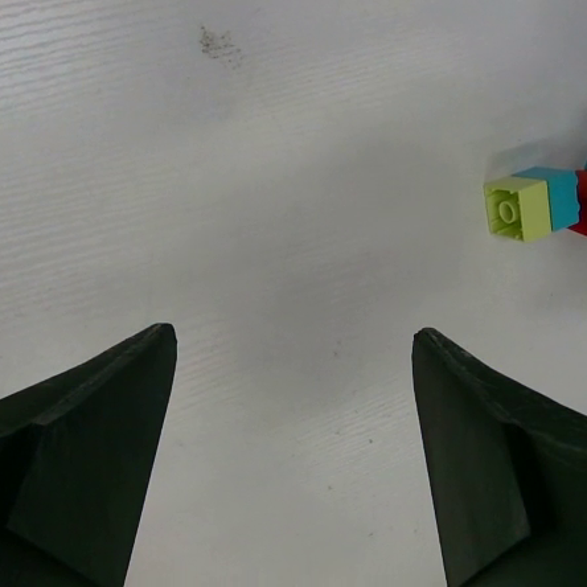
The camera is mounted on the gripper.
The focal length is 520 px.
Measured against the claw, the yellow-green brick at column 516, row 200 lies right.
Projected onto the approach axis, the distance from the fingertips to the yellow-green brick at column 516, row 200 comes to 13.8 centimetres.
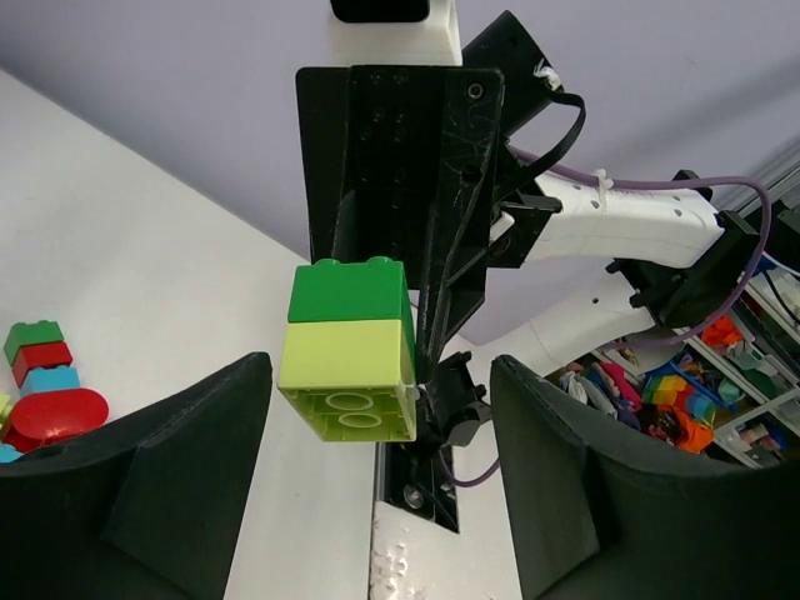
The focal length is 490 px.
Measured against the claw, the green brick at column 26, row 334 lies left.
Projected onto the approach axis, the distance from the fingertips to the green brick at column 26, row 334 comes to 14.3 centimetres.
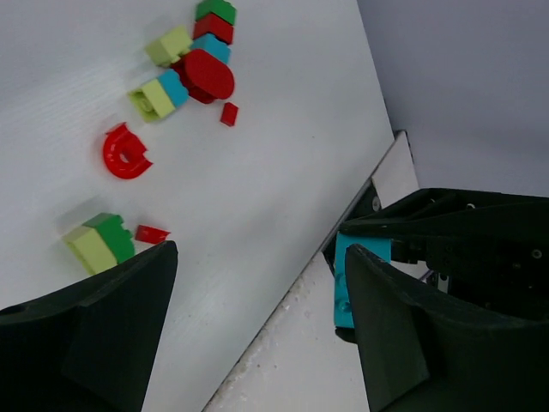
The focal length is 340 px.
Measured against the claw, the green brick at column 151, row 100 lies left.
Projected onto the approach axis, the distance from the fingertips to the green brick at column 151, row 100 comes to 18.5 centimetres.
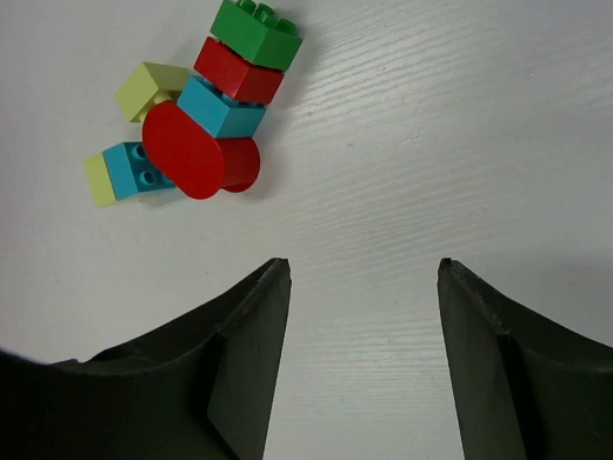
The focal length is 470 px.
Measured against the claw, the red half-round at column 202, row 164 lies left.
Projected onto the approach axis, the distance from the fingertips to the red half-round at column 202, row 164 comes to 9.5 centimetres.
